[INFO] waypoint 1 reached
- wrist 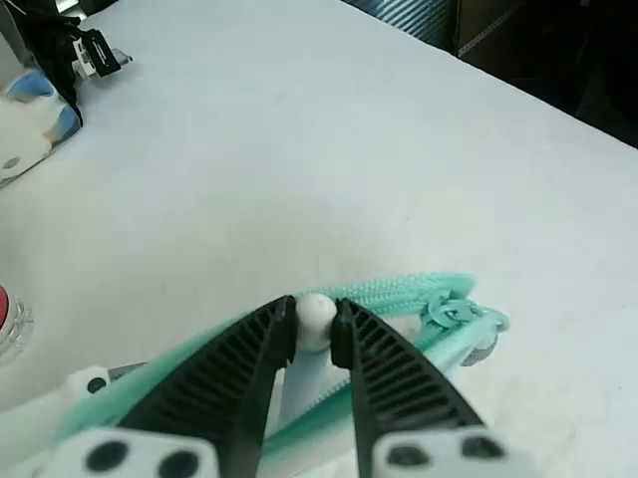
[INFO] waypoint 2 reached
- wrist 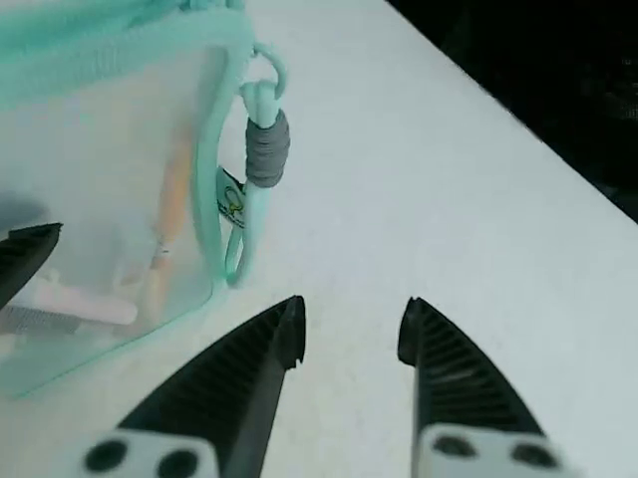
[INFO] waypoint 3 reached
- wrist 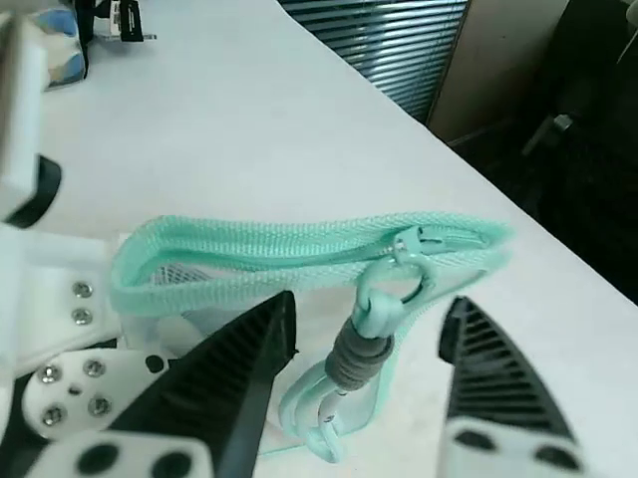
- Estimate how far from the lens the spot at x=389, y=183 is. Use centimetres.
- Approx. 46.4 cm
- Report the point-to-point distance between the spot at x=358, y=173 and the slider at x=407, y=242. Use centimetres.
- Approx. 33.4 cm
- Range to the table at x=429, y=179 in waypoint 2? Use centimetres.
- Approx. 35.9 cm
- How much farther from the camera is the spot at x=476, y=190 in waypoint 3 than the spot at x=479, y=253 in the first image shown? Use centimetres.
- 13.3 cm
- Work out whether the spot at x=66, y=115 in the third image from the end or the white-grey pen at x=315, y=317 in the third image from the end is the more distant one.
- The spot at x=66, y=115 in the third image from the end
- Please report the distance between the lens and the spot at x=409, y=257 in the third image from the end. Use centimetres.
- Approx. 35.7 cm
